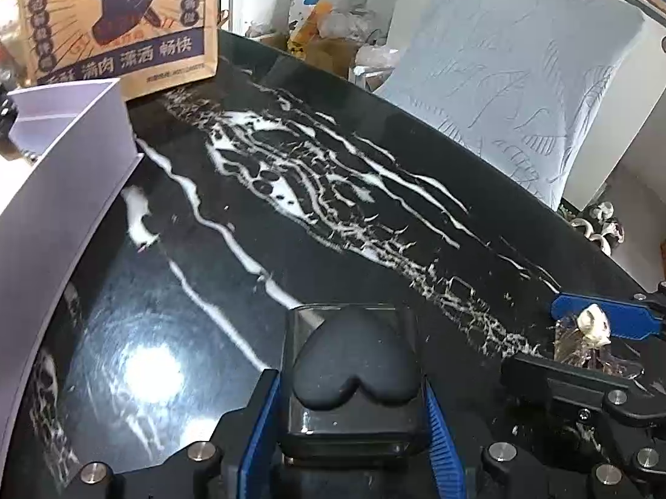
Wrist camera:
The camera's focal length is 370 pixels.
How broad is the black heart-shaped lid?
1.3 inches.
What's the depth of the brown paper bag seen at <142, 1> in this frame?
6.9 inches.
